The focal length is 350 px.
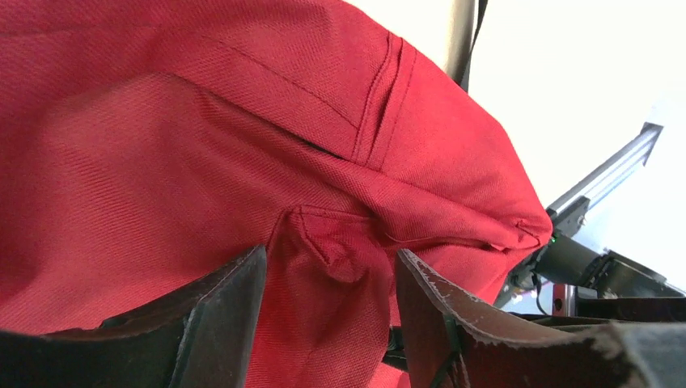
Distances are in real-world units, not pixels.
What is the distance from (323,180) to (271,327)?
70mm

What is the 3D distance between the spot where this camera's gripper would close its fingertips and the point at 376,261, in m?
0.03

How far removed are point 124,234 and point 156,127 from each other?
4.1cm

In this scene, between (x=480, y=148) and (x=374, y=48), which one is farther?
(x=480, y=148)

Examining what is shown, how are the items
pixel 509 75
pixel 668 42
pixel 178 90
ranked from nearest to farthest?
pixel 178 90, pixel 509 75, pixel 668 42

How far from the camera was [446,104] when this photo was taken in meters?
0.18

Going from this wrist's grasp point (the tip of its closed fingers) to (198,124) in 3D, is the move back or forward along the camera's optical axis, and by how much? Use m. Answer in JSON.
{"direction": "back", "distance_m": 0.028}

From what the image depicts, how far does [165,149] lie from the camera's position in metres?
0.12

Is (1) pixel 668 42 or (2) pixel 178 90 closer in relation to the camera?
(2) pixel 178 90

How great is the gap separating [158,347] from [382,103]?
12.3 centimetres

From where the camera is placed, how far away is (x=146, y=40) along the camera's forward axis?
0.10 metres

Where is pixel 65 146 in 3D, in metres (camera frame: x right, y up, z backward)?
(-0.083, 0.014, -0.101)

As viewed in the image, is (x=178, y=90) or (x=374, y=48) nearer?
(x=178, y=90)

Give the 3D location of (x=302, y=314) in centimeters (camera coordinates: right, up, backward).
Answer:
(-2.0, -5.2, -15.3)

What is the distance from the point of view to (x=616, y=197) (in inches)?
23.62

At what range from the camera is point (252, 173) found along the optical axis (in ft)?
0.44

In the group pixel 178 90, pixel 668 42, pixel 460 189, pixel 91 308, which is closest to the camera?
pixel 178 90

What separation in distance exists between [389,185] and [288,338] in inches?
3.23

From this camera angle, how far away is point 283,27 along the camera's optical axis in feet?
0.38

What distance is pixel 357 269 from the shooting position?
16.0 cm

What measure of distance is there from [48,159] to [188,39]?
0.05 m

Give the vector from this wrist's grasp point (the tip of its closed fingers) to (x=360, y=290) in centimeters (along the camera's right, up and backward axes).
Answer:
(1.3, -1.8, -0.7)

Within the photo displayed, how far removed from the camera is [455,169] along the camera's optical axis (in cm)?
18.7

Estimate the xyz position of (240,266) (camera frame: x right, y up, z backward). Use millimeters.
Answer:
(-35, -23, -114)

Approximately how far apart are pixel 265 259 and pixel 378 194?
0.188ft

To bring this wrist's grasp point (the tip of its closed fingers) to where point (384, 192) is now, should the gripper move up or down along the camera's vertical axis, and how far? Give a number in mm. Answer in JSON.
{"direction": "up", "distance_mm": 26}

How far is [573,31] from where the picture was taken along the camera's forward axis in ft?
0.94
